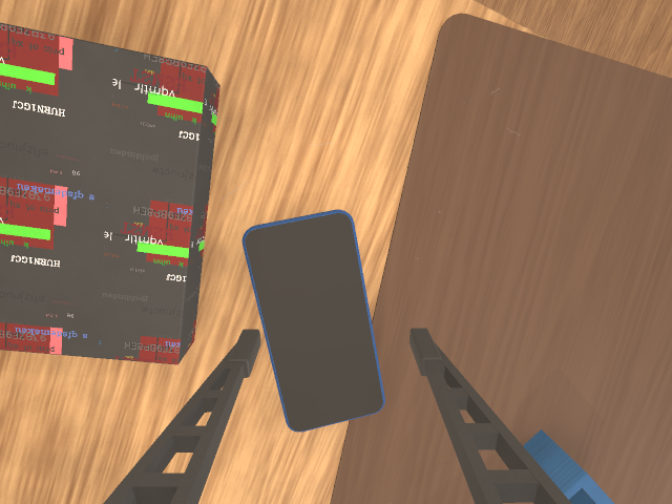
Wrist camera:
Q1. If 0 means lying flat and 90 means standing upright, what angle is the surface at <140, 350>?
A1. 0 degrees.

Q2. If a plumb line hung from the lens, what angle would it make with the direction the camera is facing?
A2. 12 degrees.

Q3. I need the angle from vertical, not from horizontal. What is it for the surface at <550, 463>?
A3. 0 degrees.

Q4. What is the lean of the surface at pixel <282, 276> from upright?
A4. 90 degrees.

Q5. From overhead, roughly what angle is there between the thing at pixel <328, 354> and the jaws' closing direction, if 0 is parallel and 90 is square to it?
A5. 80 degrees.

